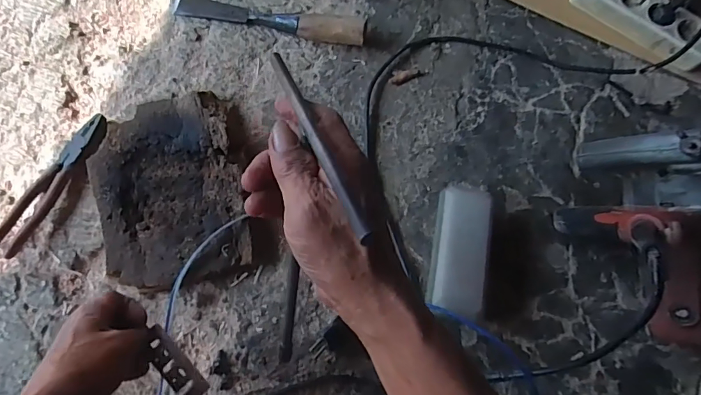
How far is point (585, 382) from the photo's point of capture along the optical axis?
543 millimetres

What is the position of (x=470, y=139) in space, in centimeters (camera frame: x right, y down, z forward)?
(15.8, -7.8, 62.1)

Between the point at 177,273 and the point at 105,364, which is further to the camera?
the point at 177,273

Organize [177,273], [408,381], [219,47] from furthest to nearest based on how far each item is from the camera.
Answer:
[219,47] → [177,273] → [408,381]

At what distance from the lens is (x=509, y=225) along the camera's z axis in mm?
581

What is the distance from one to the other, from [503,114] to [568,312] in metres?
0.264

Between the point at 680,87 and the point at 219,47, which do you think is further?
the point at 680,87

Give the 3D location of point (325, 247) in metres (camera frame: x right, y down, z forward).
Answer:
(-0.015, 0.028, 0.253)

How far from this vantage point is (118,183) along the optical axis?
1.639 ft

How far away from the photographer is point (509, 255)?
0.566 meters

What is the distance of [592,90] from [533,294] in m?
0.319

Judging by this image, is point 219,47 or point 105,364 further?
point 219,47

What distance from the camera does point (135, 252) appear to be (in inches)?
18.91

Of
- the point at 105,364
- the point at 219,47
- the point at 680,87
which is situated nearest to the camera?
the point at 105,364

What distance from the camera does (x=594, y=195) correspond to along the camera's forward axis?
0.624 meters

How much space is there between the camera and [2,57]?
57.7 cm

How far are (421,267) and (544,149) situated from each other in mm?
240

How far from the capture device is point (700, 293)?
0.510 m

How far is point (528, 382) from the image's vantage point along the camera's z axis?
536 millimetres

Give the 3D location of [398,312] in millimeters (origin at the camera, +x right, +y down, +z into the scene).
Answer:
(25, 63, 256)

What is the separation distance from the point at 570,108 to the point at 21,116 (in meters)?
0.754

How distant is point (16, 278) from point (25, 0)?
0.423 metres

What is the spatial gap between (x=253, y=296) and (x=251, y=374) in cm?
8.2
